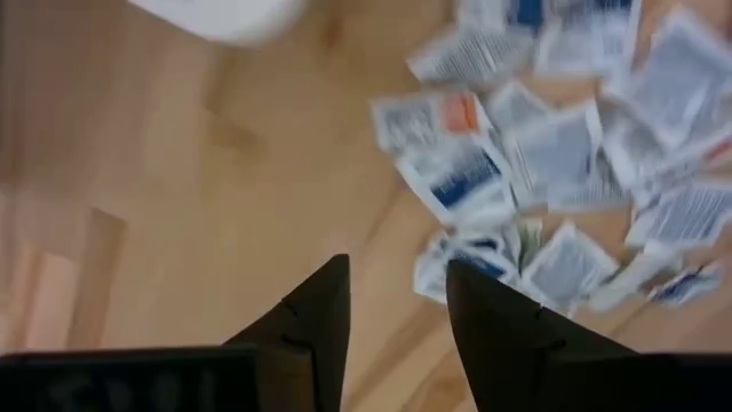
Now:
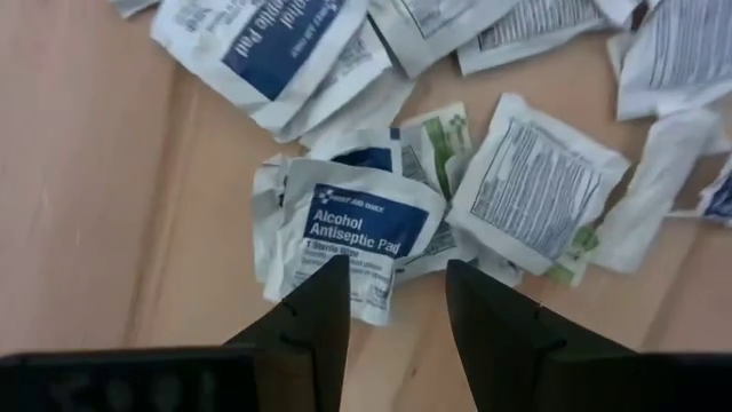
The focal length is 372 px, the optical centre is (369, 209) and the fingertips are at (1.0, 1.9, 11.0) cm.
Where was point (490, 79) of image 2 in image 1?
[561, 214]
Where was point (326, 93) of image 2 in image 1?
[476, 211]
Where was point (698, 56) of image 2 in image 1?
[677, 228]
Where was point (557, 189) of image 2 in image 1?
[577, 273]
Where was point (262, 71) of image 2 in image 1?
[447, 197]
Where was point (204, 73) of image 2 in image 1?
[418, 193]
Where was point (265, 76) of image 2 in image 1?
[448, 199]
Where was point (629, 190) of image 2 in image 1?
[616, 278]
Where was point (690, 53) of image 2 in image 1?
[673, 225]
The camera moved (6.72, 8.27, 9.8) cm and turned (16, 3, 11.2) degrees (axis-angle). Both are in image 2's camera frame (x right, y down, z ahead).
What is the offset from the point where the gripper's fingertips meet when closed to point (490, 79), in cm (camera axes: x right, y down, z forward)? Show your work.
In image 1: (561, 214)
Lens distortion: small
With the camera's turn undone = (561, 214) rotated by (-16, -3, -11.2) degrees = (550, 282)
Shift in y = 282 - 79 = 203 px
Pixels from centre = 282 - 209 = 73 px
Depth = (focal length * move down - pixels from centre * move ahead) / shift = (372 * 8.27 - 73 * 9.8) / 203 = (3076.44 - 715.4) / 203 = 2361.04 / 203 = 11.6 cm
Right of the camera = (x - centre x) * depth / focal length = (490 - 369) * 11.6 / 372 = 3.8 cm
Down from the camera = (y - centre y) * depth / focal length = (79 - 209) * 11.6 / 372 = -4.1 cm
Offset = (right, down, depth) - fingertips = (3.8, -4.1, 11.6) - (1.0, 1.9, 11.0) = (2.8, -6.0, 0.6) cm
Would closing now pinch that exact spot? no
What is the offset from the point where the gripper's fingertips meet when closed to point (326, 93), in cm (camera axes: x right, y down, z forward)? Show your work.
In image 1: (476, 211)
Lens distortion: small
With the camera's turn undone = (476, 211) rotated by (-16, -3, -11.2) degrees = (467, 297)
Shift in y = 297 - 93 = 204 px
Pixels from centre = 297 - 209 = 88 px
Depth = (focal length * move down - pixels from centre * move ahead) / shift = (372 * 8.27 - 88 * 9.8) / 204 = (3076.44 - 862.4) / 204 = 2214.04 / 204 = 10.9 cm
Right of the camera = (x - centre x) * depth / focal length = (326 - 369) * 10.9 / 372 = -1.3 cm
Down from the camera = (y - centre y) * depth / focal length = (93 - 209) * 10.9 / 372 = -3.4 cm
Offset = (right, down, depth) - fingertips = (-1.3, -3.4, 10.9) - (1.0, 1.9, 11.0) = (-2.3, -5.3, -0.1) cm
Would closing now pinch that exact spot? no
